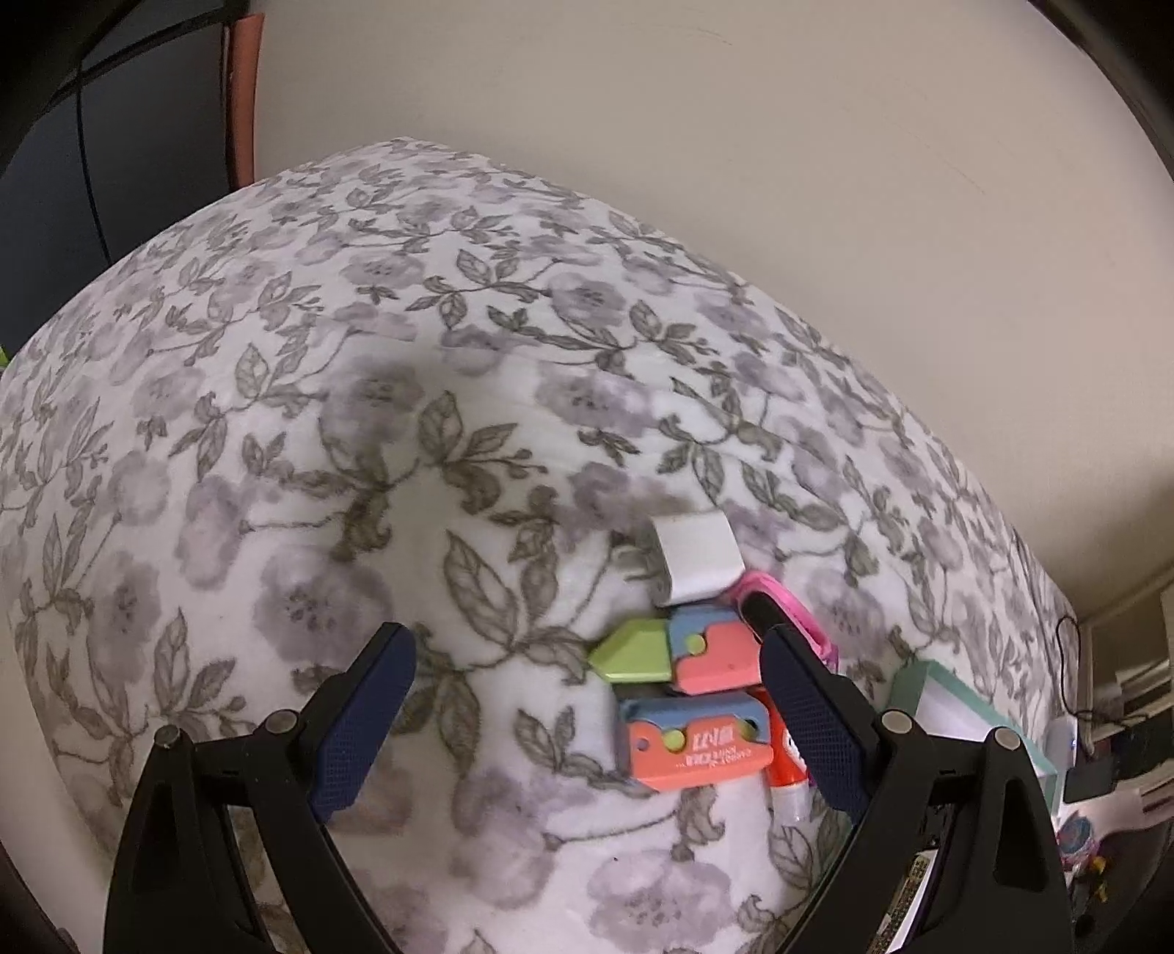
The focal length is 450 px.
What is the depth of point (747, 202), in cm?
38.4
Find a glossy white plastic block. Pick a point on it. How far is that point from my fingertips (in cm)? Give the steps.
Where the fingertips would meet: at (584, 621), depth ≈ 13.1 cm
Glossy white plastic block: at (693, 562), depth ≈ 20.7 cm
Ahead = object depth − fingertip depth = 20.7 − 13.1 = 7.6 cm
Right of the fingertips ≈ 5.1 cm
Down from the fingertips ≈ -0.8 cm
Total distance = √(ahead² + right² + down²) = √(7.6² + 5.1² + (-0.8)²) = 9.2 cm
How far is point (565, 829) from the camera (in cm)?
15.6
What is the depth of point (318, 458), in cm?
21.1
